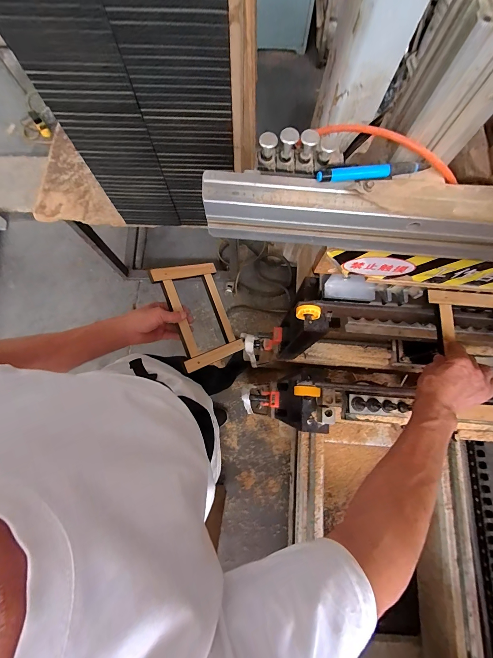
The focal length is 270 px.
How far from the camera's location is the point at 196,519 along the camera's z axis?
27.0 centimetres

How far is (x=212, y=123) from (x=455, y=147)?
494 millimetres

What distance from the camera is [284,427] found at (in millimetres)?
1461

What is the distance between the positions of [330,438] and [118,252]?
5.299 feet

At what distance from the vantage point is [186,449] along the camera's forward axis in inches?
13.63

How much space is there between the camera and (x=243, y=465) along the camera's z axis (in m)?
1.419

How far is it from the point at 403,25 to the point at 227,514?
180.7cm

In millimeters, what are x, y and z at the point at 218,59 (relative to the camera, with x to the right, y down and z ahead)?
(-48, -466, 472)

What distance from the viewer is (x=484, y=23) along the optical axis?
7.61 inches

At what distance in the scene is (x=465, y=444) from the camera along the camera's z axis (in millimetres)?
1374

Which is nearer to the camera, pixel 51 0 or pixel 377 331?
pixel 51 0

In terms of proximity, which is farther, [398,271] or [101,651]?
[398,271]

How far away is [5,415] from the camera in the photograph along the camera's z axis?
0.194 meters

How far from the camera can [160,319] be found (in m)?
0.555

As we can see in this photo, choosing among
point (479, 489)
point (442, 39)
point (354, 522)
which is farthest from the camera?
point (479, 489)

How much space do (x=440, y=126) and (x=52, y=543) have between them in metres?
0.447

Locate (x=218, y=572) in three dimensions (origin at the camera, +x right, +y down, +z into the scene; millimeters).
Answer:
(-25, 218, 245)

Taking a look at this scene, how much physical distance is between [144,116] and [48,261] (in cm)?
170.1

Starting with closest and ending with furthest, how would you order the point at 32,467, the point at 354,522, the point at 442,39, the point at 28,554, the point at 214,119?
the point at 28,554 < the point at 32,467 < the point at 442,39 < the point at 354,522 < the point at 214,119

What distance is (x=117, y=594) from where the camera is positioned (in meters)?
0.156

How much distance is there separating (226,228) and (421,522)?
1.337 feet

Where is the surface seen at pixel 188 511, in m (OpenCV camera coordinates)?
(-0.056, 0.177, 0.265)

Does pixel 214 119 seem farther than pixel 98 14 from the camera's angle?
Yes
